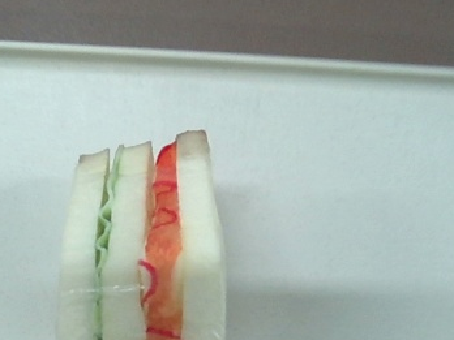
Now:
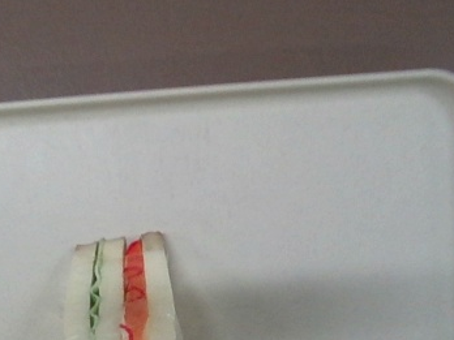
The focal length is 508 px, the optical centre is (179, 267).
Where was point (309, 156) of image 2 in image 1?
[357, 144]
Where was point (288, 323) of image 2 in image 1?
[311, 310]
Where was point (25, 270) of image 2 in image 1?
[53, 220]
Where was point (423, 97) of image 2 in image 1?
out of view
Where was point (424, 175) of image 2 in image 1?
out of view
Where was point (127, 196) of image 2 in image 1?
hidden
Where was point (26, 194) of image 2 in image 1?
[65, 143]
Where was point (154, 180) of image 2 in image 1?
hidden
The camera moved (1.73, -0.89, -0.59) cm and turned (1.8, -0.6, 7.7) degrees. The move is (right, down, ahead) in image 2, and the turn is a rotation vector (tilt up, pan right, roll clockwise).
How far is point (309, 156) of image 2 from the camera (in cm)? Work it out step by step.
Same point in image 1: (357, 144)
Lens distortion: small
Without the rotation = (357, 144) rotated by (-1.8, 0.6, -7.7) degrees = (345, 137)
Disparity in x = 345 - 309 = 36 px
Pixels from centre = 345 - 179 = 166 px
Depth = (focal length * move right - pixels from centre * move ahead) / disparity = (508 * 1.73 - 166 * (-0.59)) / 36 = (878.84 - (-97.94)) / 36 = 976.78 / 36 = 27.1 cm
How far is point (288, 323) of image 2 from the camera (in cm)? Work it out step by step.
Same point in image 1: (311, 310)
Lens distortion: small
Without the rotation = (311, 310) rotated by (-1.8, 0.6, -7.7) degrees = (323, 308)
Disparity in x = 323 - 288 = 35 px
Pixels from centre = 323 - 179 = 144 px
Depth = (focal length * move right - pixels from centre * move ahead) / disparity = (508 * 1.73 - 144 * (-0.59)) / 35 = (878.84 - (-84.96)) / 35 = 963.8 / 35 = 27.5 cm
